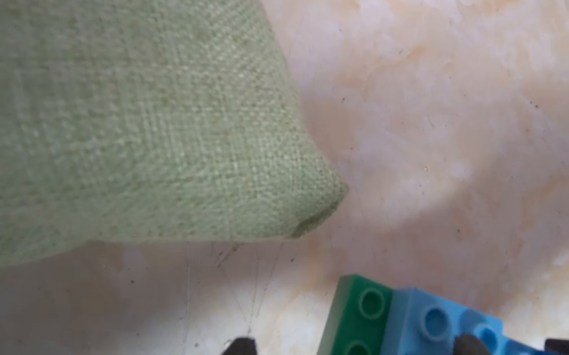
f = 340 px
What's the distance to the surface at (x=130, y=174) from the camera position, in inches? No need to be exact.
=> 3 in.
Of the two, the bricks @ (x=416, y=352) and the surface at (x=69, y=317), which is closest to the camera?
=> The bricks @ (x=416, y=352).
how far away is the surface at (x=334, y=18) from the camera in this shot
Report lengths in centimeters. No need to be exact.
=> 22 cm.
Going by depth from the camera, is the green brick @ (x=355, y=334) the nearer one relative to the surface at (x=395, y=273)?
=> Yes.
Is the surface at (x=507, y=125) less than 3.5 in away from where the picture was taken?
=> No.
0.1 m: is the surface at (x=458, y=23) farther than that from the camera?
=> Yes.
